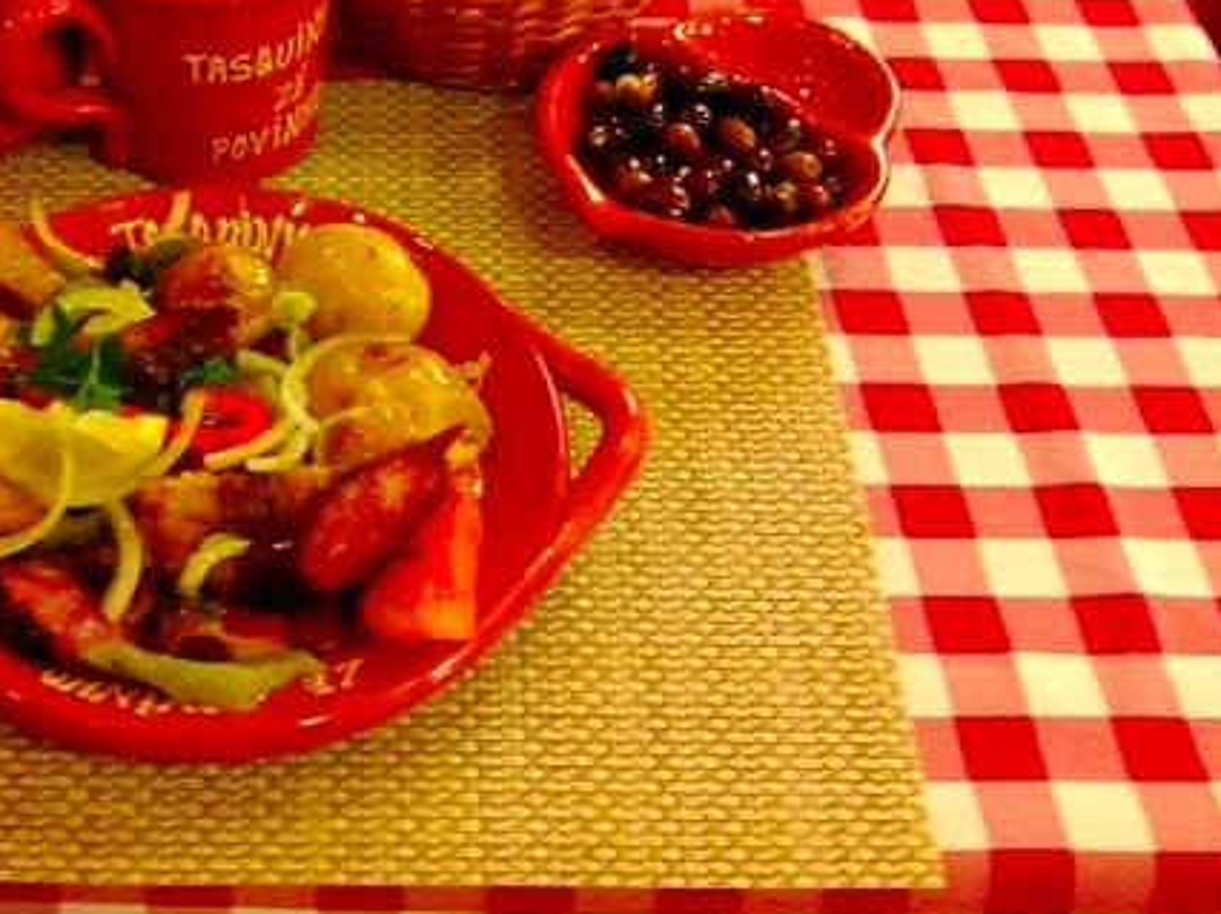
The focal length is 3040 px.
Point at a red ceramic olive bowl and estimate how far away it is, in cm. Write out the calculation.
Position in the image: (752, 58)
Endpoints: (540, 147), (898, 107)
Size in the image = √((898 − 540)² + (147 − 107)²) = 360 px
Physical size ≈ 13.2 cm
Distance from the camera = focal length × physical size ÷ size in the image = 3040 × 13.2 ÷ 360 = 111.5 cm
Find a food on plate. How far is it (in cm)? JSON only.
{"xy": [193, 457], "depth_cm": 92.9}
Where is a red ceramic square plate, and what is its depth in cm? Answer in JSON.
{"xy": [359, 674], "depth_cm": 88.7}
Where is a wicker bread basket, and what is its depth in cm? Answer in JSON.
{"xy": [505, 7], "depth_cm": 109.4}
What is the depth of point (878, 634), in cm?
94.3
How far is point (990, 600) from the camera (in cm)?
95.8
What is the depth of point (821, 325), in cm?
104.7
